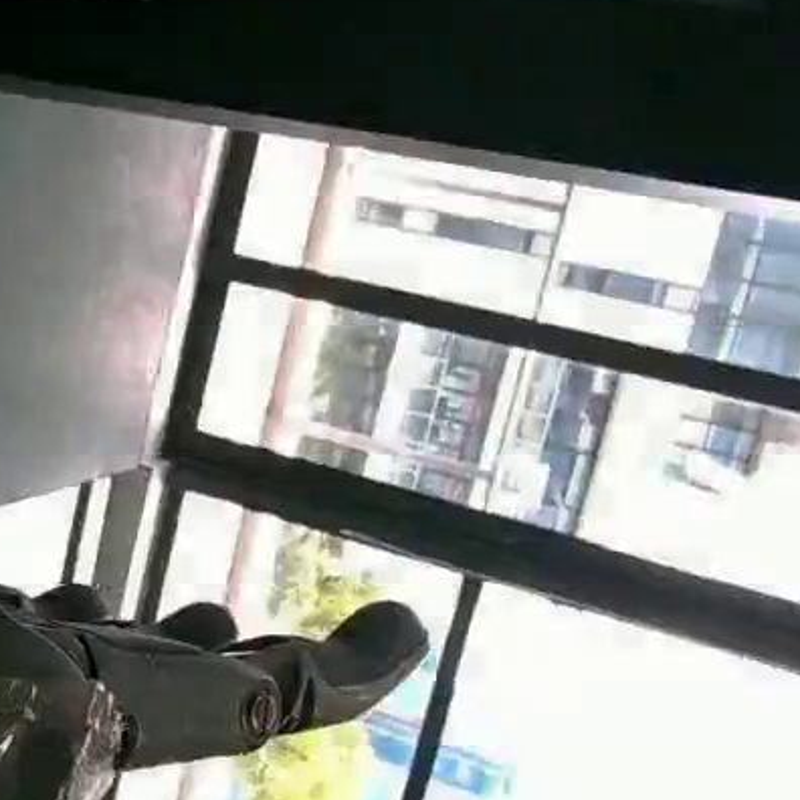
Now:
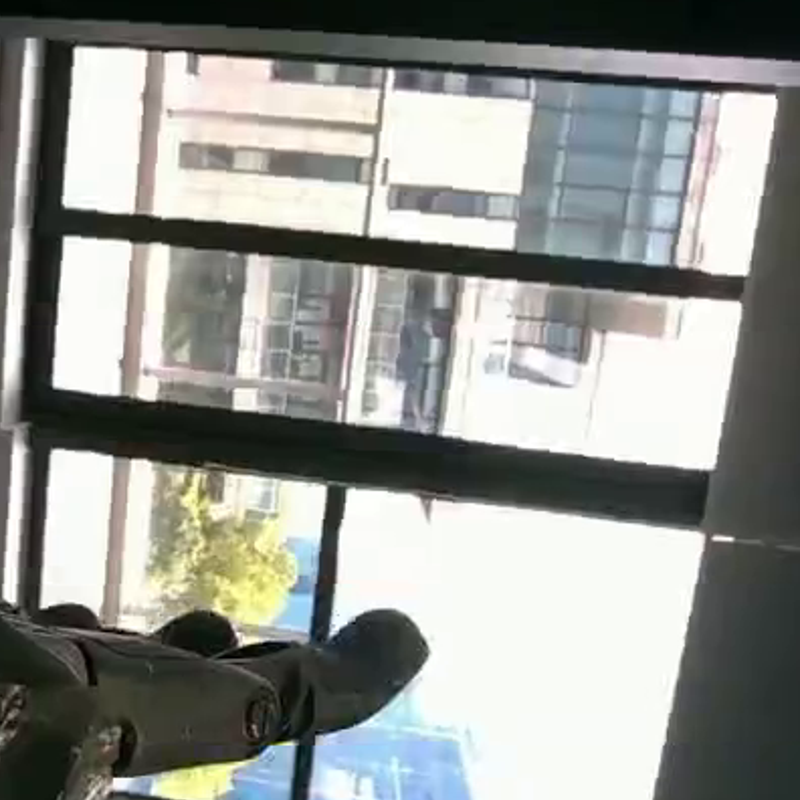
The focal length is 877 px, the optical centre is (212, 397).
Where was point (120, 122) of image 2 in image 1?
[301, 173]
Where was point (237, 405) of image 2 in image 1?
[370, 470]
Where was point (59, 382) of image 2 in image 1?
[203, 425]
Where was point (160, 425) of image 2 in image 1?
[292, 481]
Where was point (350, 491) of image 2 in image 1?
[485, 586]
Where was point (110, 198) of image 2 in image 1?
[279, 248]
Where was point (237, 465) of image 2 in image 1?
[364, 534]
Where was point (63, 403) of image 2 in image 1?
[203, 445]
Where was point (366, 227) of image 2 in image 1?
[532, 307]
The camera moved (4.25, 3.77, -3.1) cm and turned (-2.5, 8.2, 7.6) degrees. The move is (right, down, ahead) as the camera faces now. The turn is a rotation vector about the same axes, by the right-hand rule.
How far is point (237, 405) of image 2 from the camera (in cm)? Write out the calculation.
Match in image 1: (370, 470)
Lens distortion: small
Without the rotation = (370, 470) rotated by (2.5, -8.2, -7.6) degrees = (249, 418)
Parallax in y = 418 - 405 = 13 px
Pixels from centre = 418 - 397 = 21 px
Depth = (focal length * move down - pixels from centre * move ahead) / parallax = (877 * 3.77 - 21 * (-3.1)) / 13 = (3306.29 - (-65.1)) / 13 = 3371.39 / 13 = 259.3 cm
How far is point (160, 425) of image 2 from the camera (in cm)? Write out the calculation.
Match in image 1: (292, 481)
Lens distortion: small
Without the rotation = (292, 481) rotated by (2.5, -8.2, -7.6) degrees = (174, 439)
Parallax in x = 174 - 160 = 14 px
Pixels from centre = 174 - 212 = -38 px
Depth = (focal length * move right - pixels from centre * move ahead) / parallax = (877 * 4.25 - (-38) * (-3.1)) / 14 = (3727.25 - 117.8) / 14 = 3609.45 / 14 = 257.8 cm
